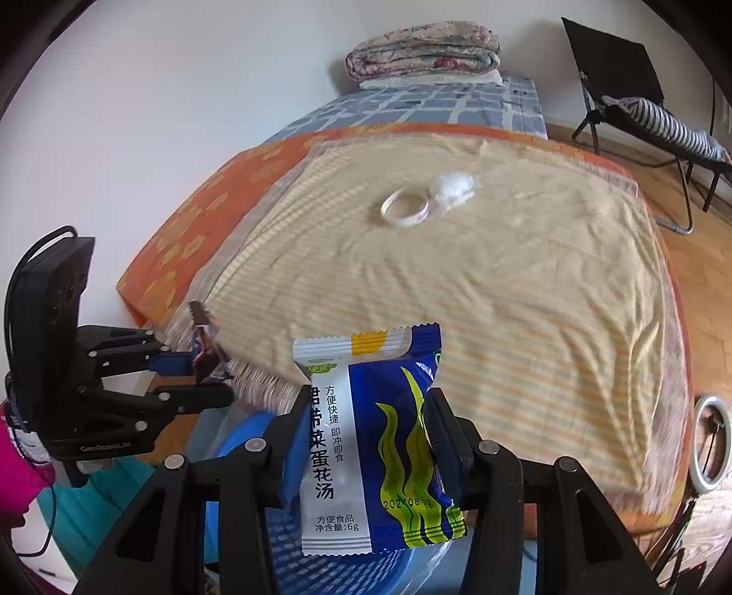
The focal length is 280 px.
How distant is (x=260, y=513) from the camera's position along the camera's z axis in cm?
5.2

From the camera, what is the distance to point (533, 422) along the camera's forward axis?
17.6cm

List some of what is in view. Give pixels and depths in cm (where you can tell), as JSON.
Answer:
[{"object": "black folding chair", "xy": [616, 67]}, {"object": "basket", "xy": [284, 536]}, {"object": "ring light", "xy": [709, 440]}, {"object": "yellow striped towel", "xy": [503, 293], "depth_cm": 23.7}, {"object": "folded quilt", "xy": [421, 55]}, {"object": "orange sheet", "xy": [192, 220], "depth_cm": 57.4}]

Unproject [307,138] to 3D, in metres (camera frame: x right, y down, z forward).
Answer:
(-0.170, -0.505, 0.659)

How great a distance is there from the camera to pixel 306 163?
1.644ft

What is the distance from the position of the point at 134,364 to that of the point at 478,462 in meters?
0.22

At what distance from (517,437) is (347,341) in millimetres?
154

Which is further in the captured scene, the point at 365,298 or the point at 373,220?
the point at 373,220

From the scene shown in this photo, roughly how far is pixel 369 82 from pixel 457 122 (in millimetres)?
821

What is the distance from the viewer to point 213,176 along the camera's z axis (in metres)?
0.76

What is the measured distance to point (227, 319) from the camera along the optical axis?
0.31 metres

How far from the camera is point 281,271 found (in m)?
0.33

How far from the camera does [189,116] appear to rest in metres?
0.61

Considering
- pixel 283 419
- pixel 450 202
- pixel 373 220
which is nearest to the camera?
pixel 283 419

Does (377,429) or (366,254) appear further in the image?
(366,254)

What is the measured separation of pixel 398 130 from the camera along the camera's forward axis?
534 mm

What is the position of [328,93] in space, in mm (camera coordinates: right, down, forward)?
(-202, -1152, 1087)
